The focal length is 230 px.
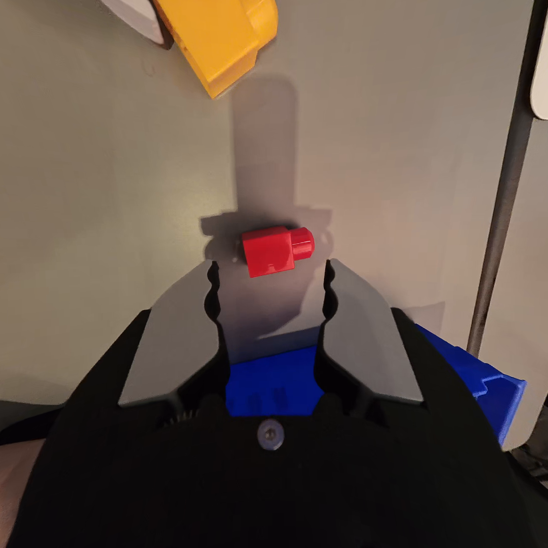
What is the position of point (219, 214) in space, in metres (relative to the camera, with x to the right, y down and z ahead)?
(-0.047, -0.051, 0.196)

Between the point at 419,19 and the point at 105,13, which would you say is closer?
the point at 105,13

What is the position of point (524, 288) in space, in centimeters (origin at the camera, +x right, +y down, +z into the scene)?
(31.3, 1.9, 28.7)

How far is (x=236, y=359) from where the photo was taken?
0.834 feet

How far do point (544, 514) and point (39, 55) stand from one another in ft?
4.568

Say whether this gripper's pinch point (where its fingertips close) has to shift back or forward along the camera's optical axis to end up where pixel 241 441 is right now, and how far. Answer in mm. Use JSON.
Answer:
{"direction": "back", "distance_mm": 96}

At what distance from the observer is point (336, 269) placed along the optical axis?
11.6cm

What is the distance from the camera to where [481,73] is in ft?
0.615

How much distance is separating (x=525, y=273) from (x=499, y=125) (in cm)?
18.1

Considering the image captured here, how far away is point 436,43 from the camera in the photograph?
0.175 meters

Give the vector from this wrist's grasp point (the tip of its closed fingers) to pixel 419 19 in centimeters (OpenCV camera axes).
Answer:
(10.8, -17.9, 2.2)

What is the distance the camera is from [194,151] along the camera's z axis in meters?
0.175

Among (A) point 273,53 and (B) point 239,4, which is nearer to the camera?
(B) point 239,4

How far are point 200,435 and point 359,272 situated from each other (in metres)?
0.220

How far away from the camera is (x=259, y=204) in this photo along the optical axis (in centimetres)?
19.8

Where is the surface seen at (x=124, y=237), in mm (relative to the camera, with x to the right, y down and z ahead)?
(-123, -31, 190)

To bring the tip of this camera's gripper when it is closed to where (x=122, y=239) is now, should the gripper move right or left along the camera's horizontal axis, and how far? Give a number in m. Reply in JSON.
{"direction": "left", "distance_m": 0.124}

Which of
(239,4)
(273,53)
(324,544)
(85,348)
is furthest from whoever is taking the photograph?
(85,348)

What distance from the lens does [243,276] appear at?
220 millimetres

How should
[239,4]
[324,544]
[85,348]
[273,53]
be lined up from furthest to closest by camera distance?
[85,348]
[273,53]
[239,4]
[324,544]

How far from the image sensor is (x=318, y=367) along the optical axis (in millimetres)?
77

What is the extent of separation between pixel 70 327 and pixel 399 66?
0.353m

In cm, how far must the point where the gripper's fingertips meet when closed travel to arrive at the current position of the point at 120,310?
16.1

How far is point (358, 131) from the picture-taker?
189 millimetres

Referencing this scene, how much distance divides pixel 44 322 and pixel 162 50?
0.237 meters

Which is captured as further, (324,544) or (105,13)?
(105,13)

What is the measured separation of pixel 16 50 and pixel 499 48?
0.342 meters
